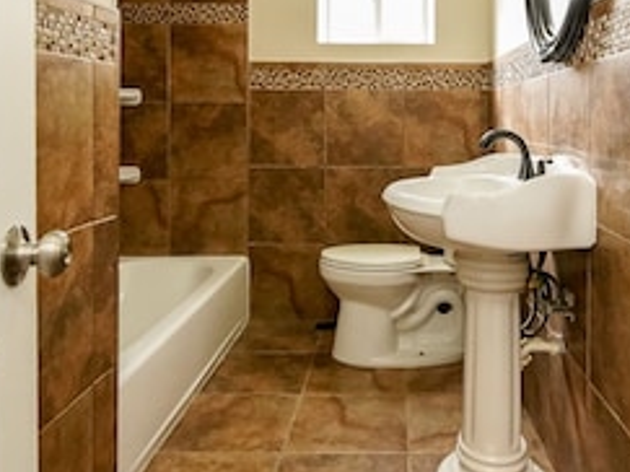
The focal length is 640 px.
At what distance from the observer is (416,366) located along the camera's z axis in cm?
260

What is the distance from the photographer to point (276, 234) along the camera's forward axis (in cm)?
306

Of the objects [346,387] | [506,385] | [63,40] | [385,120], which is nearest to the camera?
[63,40]

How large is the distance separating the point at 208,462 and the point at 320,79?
1652 mm

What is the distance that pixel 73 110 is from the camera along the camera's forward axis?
146cm

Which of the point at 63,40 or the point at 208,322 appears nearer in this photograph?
the point at 63,40

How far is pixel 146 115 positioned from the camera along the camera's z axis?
2980 mm

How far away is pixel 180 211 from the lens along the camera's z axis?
10.0 ft

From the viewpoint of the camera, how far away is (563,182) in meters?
1.36

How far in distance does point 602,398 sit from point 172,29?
2376 millimetres

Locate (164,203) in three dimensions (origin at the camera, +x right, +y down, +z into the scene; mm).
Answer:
(-639, -180, 3049)

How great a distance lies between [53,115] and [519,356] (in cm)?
124

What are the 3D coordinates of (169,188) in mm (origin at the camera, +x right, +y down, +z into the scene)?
(-619, -249, 3039)

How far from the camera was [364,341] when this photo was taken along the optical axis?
104 inches

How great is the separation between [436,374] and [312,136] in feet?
3.88

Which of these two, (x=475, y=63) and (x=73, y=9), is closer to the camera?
(x=73, y=9)

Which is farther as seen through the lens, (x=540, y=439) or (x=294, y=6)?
(x=294, y=6)

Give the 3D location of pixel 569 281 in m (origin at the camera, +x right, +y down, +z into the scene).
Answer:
(0.65, 0.11, 1.57)

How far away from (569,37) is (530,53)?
0.56 metres

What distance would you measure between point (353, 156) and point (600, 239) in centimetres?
171

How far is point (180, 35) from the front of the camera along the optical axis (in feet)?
9.60

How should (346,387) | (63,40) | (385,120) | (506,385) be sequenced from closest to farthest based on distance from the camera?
(63,40)
(506,385)
(346,387)
(385,120)

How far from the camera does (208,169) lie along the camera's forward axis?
3.02 metres
